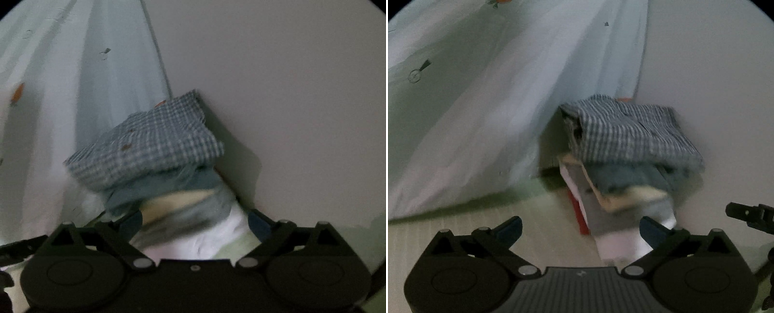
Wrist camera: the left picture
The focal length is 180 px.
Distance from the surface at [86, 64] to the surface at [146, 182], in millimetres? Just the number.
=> 353
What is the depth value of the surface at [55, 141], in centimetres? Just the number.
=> 35.0
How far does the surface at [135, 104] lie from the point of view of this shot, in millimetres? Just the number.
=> 445
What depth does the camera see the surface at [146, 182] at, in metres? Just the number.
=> 0.309
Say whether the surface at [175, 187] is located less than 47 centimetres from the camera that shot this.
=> yes
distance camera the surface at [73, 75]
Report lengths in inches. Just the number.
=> 12.8
